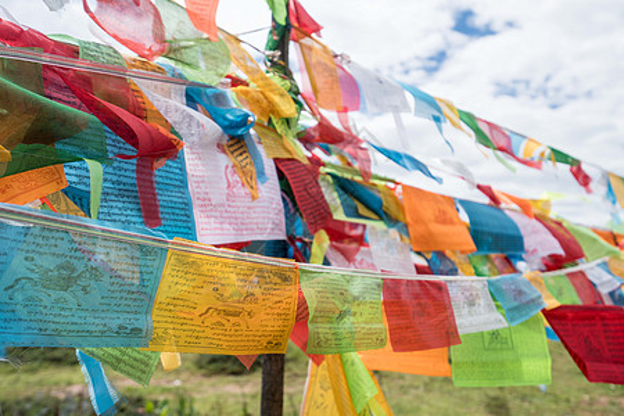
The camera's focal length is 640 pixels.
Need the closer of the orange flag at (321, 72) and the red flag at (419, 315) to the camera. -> red flag
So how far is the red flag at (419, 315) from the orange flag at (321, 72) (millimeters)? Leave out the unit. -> 927
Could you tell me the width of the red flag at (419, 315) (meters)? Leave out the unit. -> 0.273
